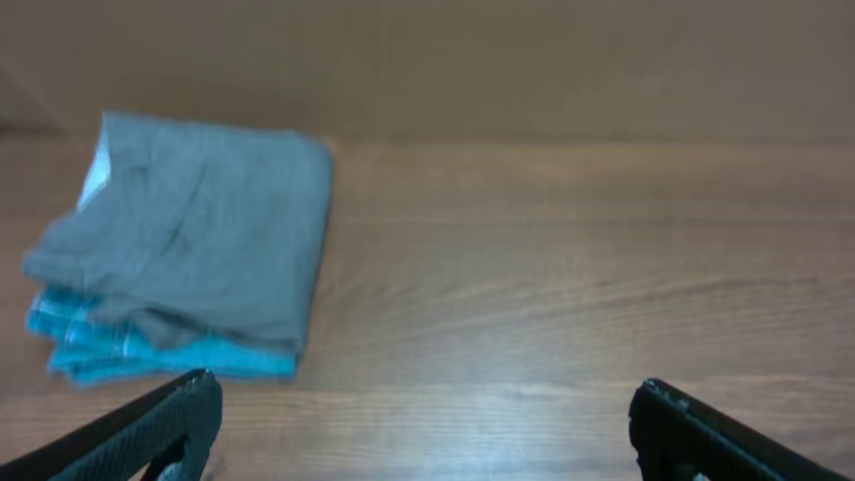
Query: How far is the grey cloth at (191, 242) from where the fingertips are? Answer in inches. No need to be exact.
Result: 16 in
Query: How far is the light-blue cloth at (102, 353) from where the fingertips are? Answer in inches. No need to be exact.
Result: 17 in
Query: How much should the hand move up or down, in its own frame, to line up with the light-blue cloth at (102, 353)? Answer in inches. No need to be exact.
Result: down: 8 in
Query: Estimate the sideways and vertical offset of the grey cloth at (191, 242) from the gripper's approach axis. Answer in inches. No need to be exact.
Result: left: 9 in, then down: 4 in
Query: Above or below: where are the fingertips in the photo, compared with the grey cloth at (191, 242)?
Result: below
